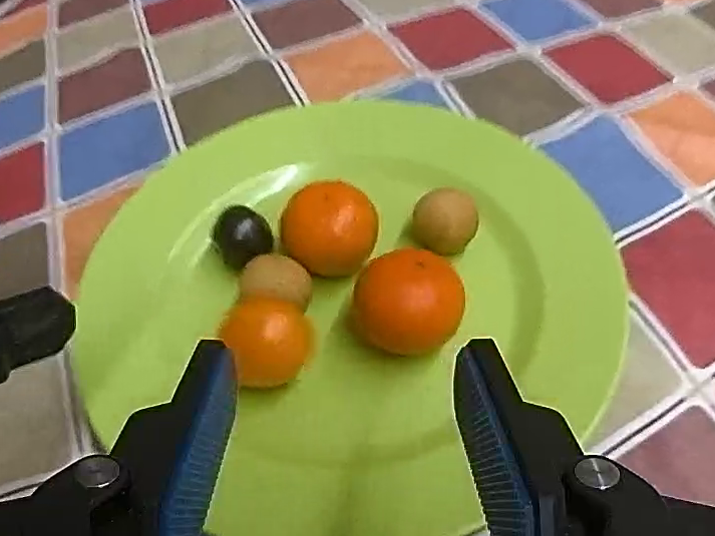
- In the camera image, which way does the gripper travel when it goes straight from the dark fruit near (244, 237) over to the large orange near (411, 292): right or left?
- Right
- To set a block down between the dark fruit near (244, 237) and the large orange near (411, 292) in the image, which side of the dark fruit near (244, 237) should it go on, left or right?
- Right
